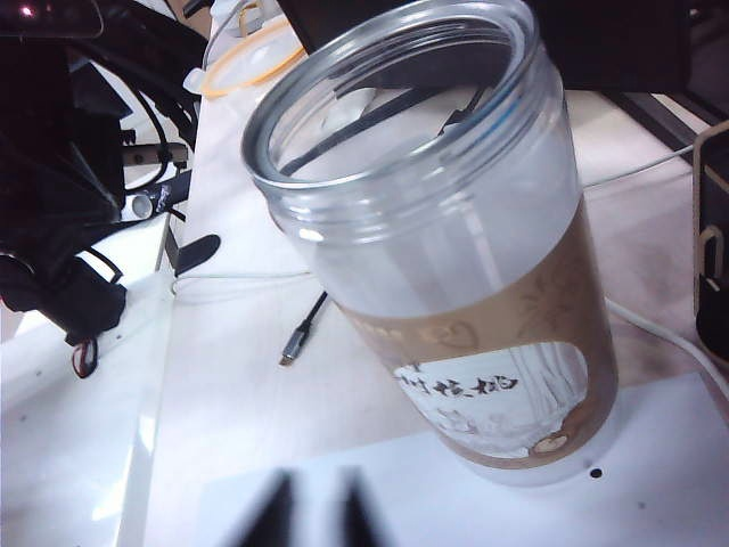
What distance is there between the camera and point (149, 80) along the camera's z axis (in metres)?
1.373

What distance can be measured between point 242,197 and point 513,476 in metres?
0.428

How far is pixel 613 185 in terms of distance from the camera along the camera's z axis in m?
0.367

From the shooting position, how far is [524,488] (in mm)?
260

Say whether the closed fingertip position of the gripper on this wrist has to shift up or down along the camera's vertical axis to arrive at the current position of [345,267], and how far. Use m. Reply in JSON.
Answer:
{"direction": "up", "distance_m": 0.039}

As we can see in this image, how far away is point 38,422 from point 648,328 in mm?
485

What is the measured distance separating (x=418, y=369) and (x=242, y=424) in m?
0.219

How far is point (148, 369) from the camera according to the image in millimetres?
442

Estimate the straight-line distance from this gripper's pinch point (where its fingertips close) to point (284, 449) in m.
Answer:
0.255

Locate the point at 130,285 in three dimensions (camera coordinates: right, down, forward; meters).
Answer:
(-0.250, 0.014, 0.540)

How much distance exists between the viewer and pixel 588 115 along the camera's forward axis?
0.426m

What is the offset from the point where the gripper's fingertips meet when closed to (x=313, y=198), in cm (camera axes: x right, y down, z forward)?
(-0.6, -5.7, 4.3)

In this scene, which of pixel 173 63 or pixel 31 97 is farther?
pixel 173 63

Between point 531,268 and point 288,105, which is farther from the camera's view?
point 288,105

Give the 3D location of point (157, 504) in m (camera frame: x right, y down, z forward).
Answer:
(-0.142, 0.155, 0.347)

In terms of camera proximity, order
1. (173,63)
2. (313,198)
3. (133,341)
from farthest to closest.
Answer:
(173,63) → (133,341) → (313,198)

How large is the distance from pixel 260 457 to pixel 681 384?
0.249m

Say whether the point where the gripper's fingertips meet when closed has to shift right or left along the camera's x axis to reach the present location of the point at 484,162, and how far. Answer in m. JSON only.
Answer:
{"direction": "right", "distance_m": 0.037}

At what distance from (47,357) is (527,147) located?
539mm

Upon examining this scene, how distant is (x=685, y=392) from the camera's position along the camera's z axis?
0.259 metres

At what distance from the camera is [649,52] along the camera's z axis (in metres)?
0.307

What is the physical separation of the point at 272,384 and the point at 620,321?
0.233 metres

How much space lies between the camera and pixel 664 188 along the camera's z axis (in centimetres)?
34.6

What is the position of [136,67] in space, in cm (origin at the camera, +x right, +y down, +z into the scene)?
(-60.4, -52.4, 133.8)

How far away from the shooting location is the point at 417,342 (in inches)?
6.75

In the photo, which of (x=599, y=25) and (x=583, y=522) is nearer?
(x=583, y=522)

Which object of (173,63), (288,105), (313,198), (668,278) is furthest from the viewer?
(173,63)
